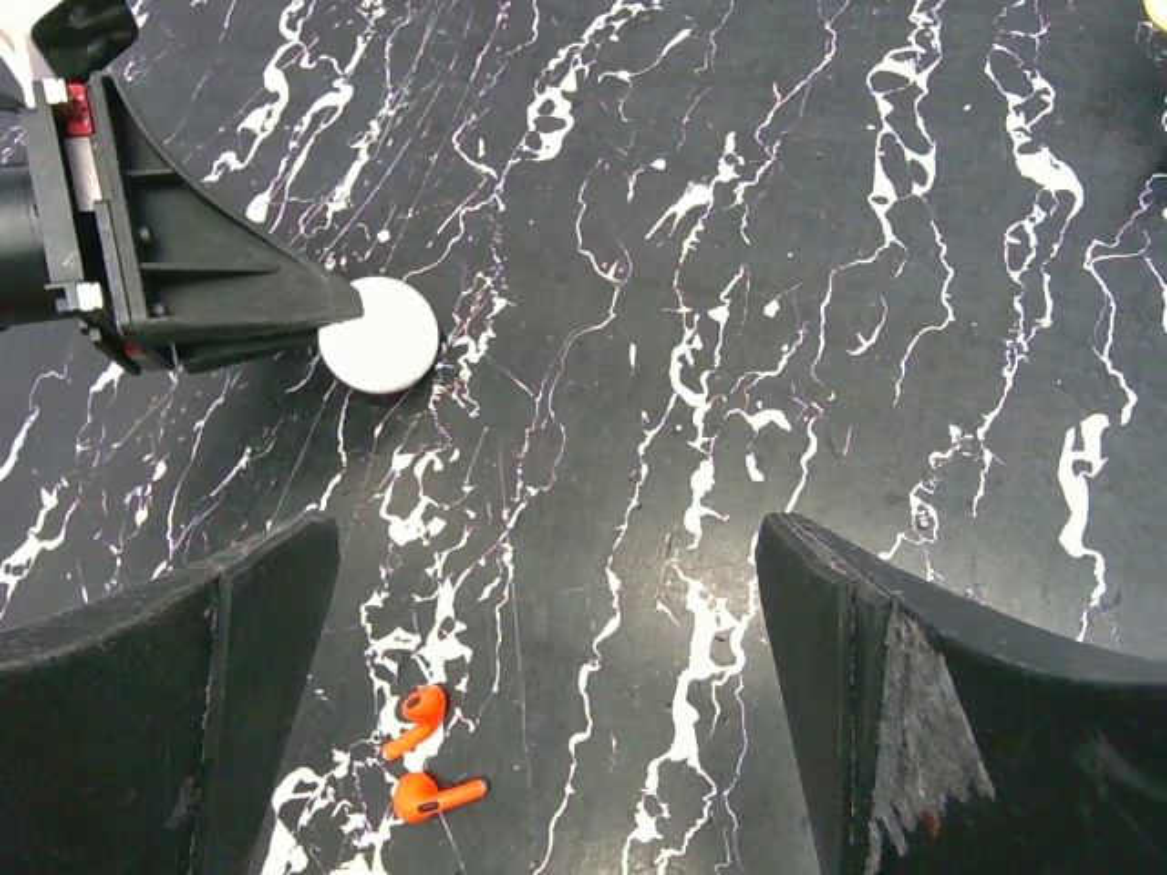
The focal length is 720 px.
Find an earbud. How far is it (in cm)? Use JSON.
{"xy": [420, 801], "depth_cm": 25.0}
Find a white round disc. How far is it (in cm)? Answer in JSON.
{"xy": [383, 350], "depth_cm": 30.4}
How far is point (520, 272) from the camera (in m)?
0.325
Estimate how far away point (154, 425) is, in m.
0.343
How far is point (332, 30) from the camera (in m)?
0.404
